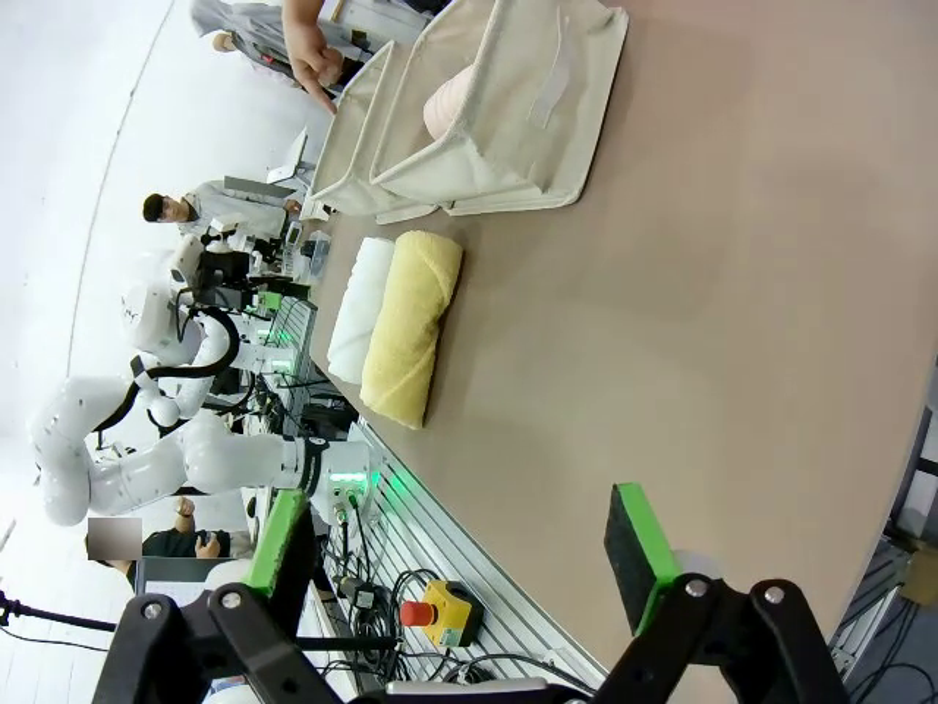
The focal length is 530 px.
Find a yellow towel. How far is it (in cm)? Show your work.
Location: (425, 264)
Edge pixels: (387, 415), (431, 233)
Size in pixels = sqrt((431 - 387)^2 + (415 - 233)^2) = 187 px
Actual size: about 21.0 cm
Depth = focal length * actual size / size in pixels = 530 * 21.0 / 187 = 59.5 cm
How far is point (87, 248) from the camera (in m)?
3.70
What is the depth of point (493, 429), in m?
0.50
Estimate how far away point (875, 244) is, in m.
0.22
